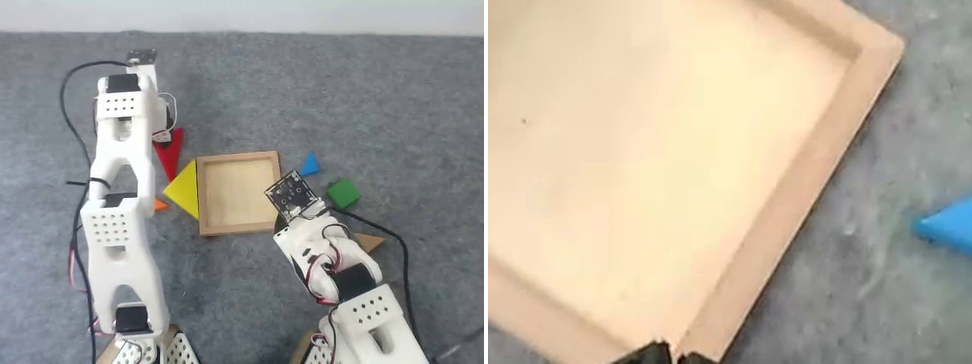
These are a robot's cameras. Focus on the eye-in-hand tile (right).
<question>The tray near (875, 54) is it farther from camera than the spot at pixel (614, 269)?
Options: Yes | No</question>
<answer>Yes</answer>
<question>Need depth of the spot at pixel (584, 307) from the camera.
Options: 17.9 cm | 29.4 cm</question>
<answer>17.9 cm</answer>
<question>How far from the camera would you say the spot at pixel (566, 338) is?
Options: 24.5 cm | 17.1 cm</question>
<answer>17.1 cm</answer>
